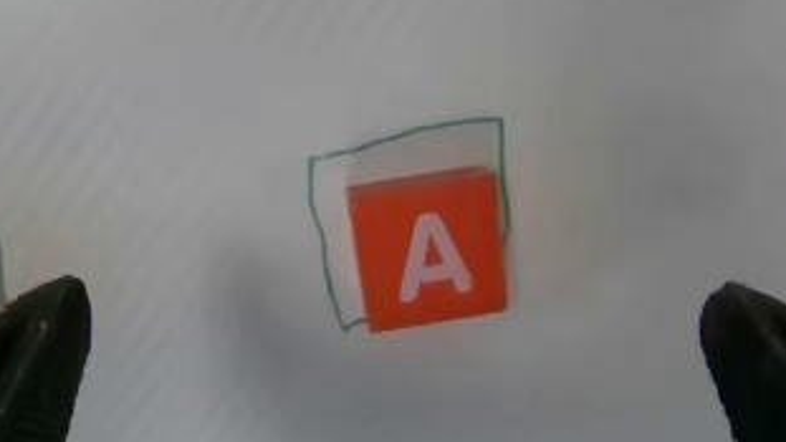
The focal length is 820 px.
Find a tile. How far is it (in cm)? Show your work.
Location: (433, 256)
Edges: (419, 174), (443, 322)
Size in pixels = √((443 − 419)² + (322 − 174)²) = 150 px
Real size ≈ 3.1 cm
Depth = focal length × real size ÷ size in pixels = 820 × 3.1 ÷ 150 = 16.9 cm
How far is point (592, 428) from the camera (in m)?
0.198
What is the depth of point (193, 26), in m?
0.165
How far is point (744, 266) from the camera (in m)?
0.186
